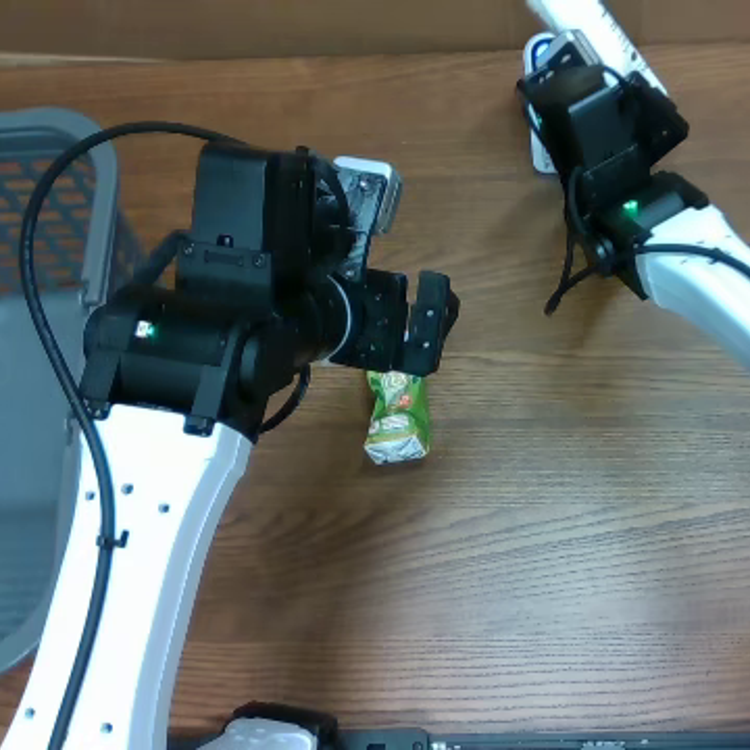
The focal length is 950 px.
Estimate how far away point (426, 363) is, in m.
0.62
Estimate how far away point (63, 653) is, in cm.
39.8
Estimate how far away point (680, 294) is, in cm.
63.6
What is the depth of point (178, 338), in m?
0.43
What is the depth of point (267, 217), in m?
0.49
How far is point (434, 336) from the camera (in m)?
0.61
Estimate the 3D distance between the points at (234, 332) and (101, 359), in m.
0.06
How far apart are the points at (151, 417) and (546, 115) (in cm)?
39.0
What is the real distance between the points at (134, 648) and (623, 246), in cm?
40.9
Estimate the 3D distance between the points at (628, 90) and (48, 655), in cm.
59.2
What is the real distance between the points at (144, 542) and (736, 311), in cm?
35.7
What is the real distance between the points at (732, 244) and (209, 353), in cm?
34.7
